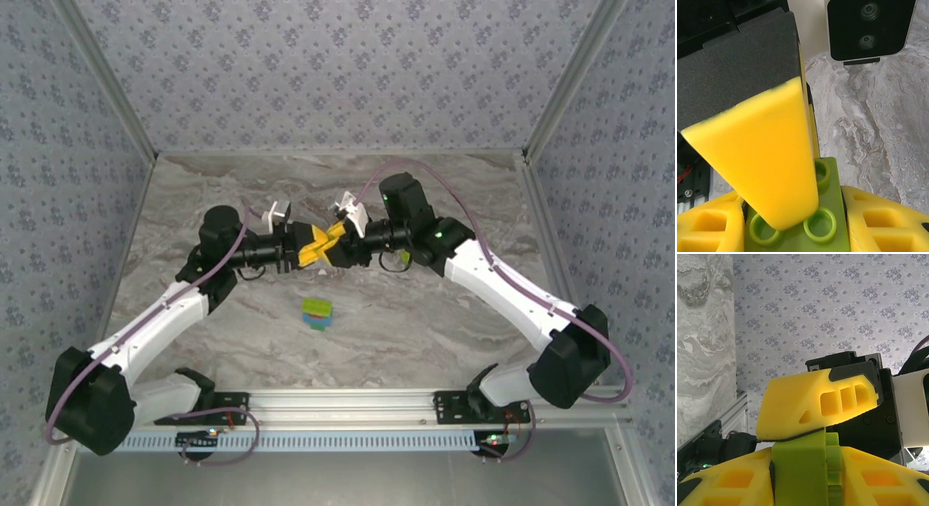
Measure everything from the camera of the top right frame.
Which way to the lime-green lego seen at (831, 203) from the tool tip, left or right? I'm going with right.
